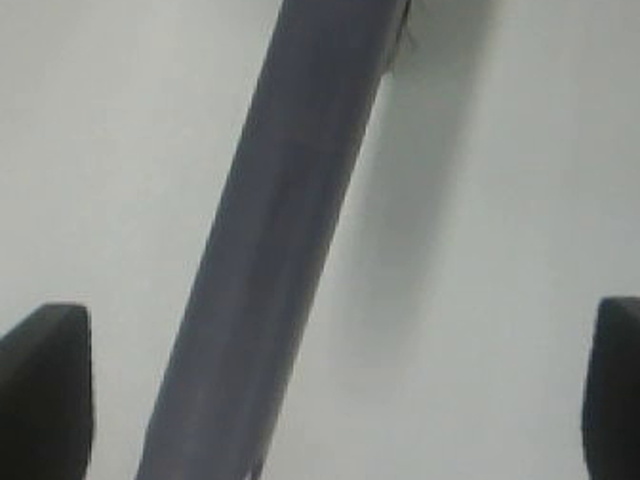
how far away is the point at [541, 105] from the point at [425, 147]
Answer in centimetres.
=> 4.4
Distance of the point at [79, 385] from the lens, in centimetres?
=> 11.7
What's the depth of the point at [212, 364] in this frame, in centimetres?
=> 22.0
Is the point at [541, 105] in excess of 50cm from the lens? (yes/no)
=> no
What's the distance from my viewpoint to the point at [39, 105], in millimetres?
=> 358
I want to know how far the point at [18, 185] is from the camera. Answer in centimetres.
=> 36.4
